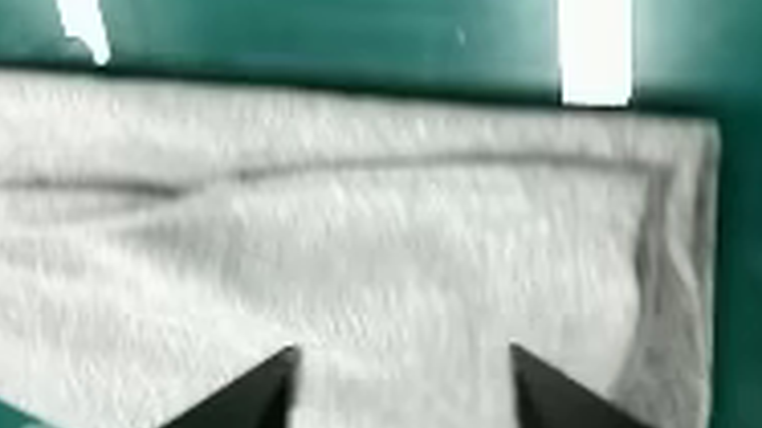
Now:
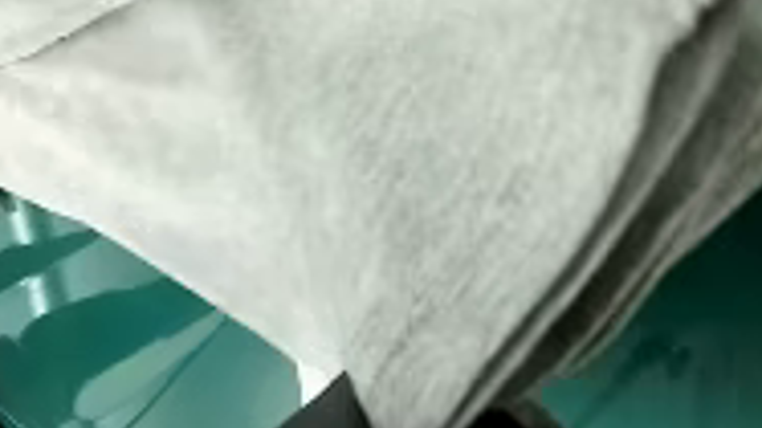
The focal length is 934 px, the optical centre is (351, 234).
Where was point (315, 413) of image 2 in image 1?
on the gripper
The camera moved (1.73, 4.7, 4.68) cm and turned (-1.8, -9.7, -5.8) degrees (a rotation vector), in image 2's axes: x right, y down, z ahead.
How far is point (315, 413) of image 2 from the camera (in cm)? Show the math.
Same point in image 1: it moves with the camera, so can't triangulate
Depth ~ 13.5 cm
